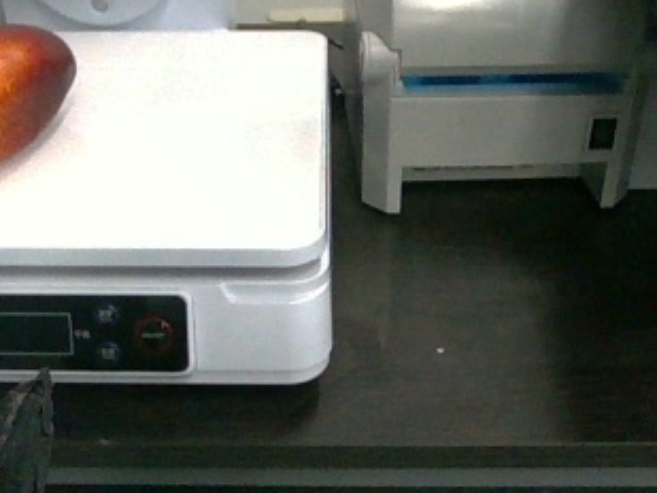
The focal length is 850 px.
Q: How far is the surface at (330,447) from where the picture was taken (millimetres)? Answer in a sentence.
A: Seen from the camera, the surface at (330,447) lies at a depth of 391 mm.
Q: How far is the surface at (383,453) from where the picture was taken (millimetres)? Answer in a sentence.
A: Seen from the camera, the surface at (383,453) lies at a depth of 394 mm.
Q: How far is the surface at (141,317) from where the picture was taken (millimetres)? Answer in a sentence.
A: Seen from the camera, the surface at (141,317) lies at a depth of 372 mm.
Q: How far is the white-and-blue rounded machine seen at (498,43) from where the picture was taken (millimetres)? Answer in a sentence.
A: Seen from the camera, the white-and-blue rounded machine seen at (498,43) lies at a depth of 500 mm.
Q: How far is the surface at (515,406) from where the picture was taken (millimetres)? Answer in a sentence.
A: Seen from the camera, the surface at (515,406) lies at a depth of 415 mm.
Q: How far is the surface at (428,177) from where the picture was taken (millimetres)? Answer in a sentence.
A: Seen from the camera, the surface at (428,177) lies at a depth of 565 mm.
